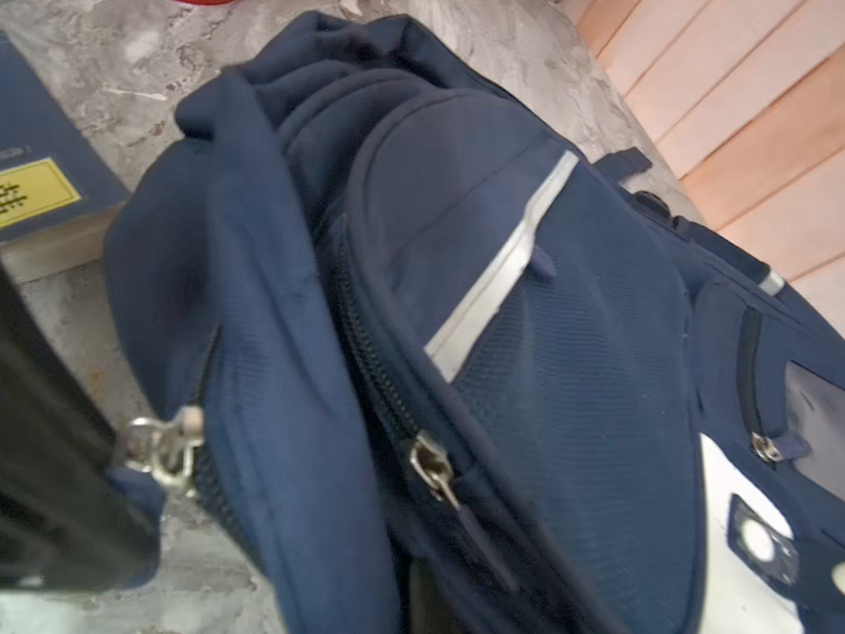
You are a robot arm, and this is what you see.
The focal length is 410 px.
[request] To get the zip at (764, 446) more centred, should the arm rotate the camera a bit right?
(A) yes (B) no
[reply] A
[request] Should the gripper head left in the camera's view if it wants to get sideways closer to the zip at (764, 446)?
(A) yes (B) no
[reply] B
